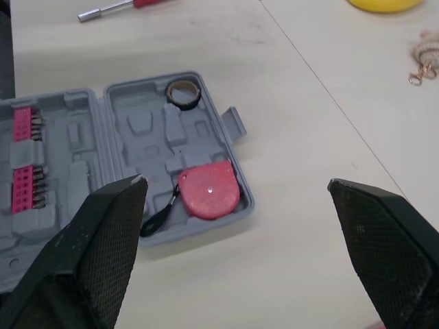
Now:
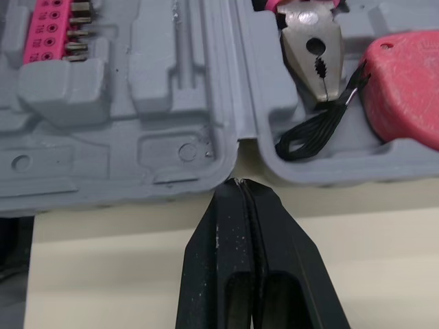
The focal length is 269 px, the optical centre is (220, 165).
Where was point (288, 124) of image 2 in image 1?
[147, 217]
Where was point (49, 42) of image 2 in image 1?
[24, 200]
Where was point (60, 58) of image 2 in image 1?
[32, 207]
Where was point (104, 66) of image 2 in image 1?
[55, 206]
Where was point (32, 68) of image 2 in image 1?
[18, 215]
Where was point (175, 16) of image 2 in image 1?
[88, 175]
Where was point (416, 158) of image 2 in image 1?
[196, 224]
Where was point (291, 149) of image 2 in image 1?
[146, 229]
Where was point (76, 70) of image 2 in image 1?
[41, 212]
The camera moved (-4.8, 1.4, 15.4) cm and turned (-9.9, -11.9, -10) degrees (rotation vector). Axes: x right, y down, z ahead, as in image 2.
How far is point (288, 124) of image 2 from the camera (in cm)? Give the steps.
Same point in image 1: (147, 217)
Lens distortion: small
Corrected for the turn = (147, 217) rotated by (9.9, 11.9, 10) degrees = (202, 161)
Parallax in x = 202 − 288 = -86 px
Pixels from centre = 202 − 220 = -18 px
Depth = (focal length × move right − pixels from centre × move ahead) ÷ parallax = (269 × (-4.8) − (-18) × 15.4) ÷ (-86) = (-1291.2 − (-277.2)) ÷ (-86) = -1014 ÷ (-86) = 11.8 cm
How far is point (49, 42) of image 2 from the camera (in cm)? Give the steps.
Same point in image 1: (24, 200)
Lens distortion: small
Corrected for the turn = (24, 200) rotated by (9.9, 11.9, 10) degrees = (100, 126)
Parallax in y = 126 − 42 = 84 px
Pixels from centre = 126 − 165 = -39 px
Depth = (focal length × move down − pixels from centre × move ahead) ÷ parallax = (269 × 1.4 − (-39) × 15.4) ÷ 84 = (376.6 − (-600.6)) ÷ 84 = 977.2 ÷ 84 = 11.6 cm
